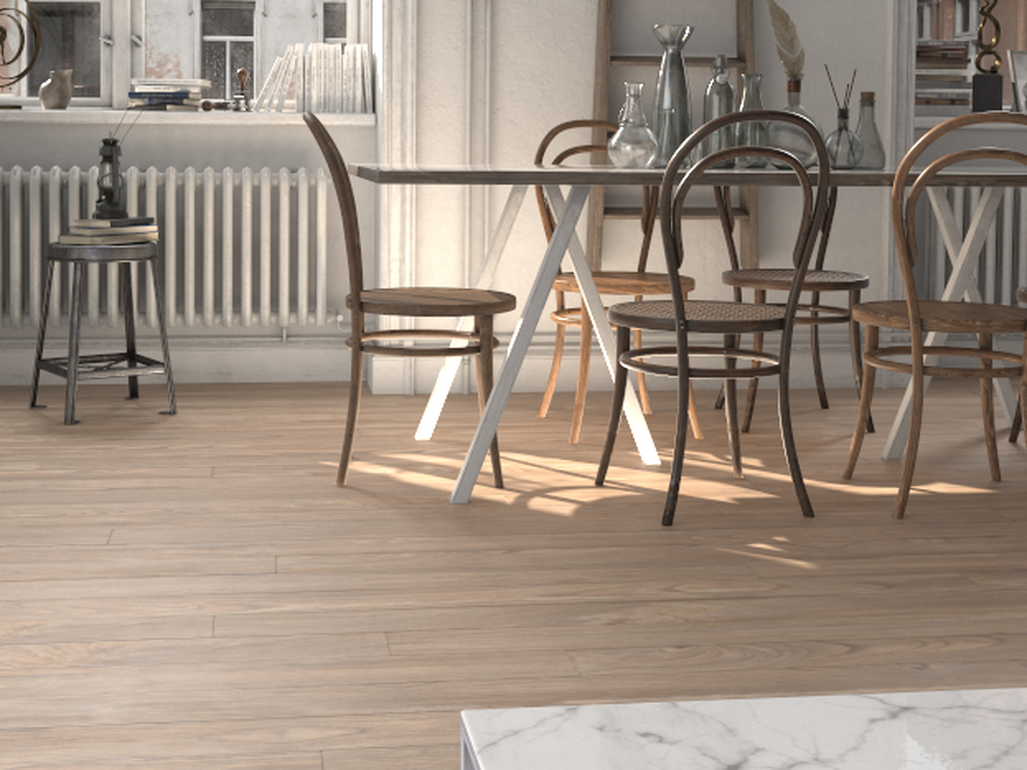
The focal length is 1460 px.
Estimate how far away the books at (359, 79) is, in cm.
521.4
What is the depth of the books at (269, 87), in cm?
517.8
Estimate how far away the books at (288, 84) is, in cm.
518.3
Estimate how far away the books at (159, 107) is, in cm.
512.2
